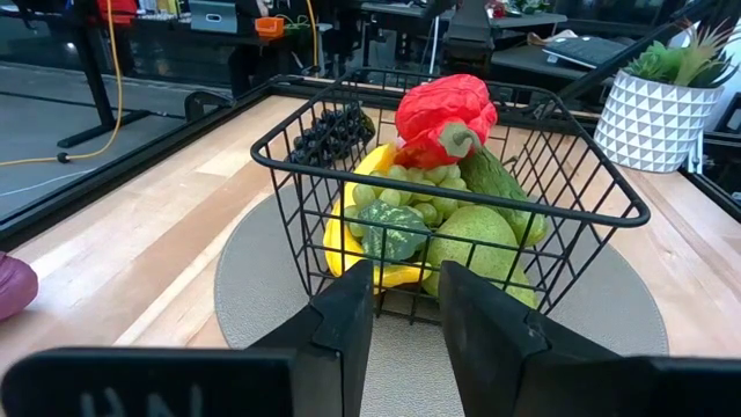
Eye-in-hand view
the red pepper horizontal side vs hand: right
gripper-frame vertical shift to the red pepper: up by 1.3 inches
